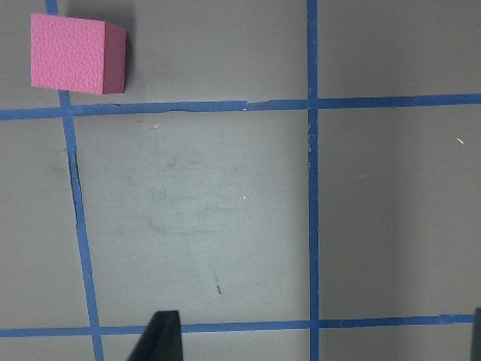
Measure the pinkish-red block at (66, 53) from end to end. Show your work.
Real size ≈ 7.7 cm
Edge pixels: (32, 49), (124, 60)
Apparent size = sqrt((124 - 32)^2 + (60 - 49)^2) = 93 px
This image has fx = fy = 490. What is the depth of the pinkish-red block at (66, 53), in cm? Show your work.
Depth = focal length * real size / apparent size = 490 * 7.7 / 93 = 40.6 cm
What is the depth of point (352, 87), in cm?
47.5
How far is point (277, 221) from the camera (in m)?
0.509
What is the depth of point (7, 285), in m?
0.521
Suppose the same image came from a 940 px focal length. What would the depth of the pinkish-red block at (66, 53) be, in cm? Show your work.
Depth = focal length * real size / apparent size = 940 * 7.7 / 93 = 77.8 cm
